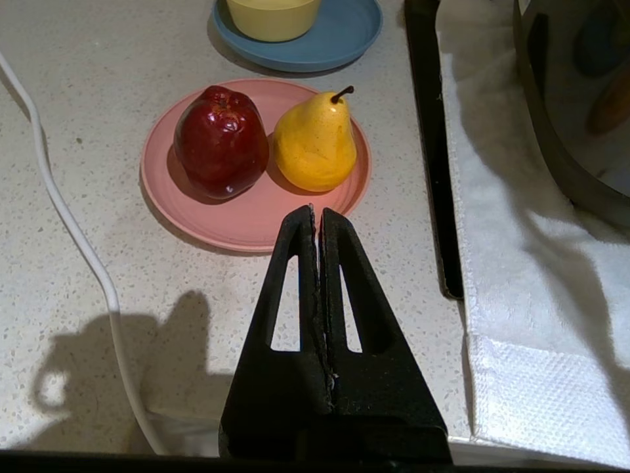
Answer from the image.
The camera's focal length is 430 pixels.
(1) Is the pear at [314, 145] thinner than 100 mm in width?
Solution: Yes.
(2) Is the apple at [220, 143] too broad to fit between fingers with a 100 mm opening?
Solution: No.
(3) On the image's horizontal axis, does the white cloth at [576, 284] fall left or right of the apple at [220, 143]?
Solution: Right.
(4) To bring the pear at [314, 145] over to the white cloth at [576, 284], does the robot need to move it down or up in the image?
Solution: Down.
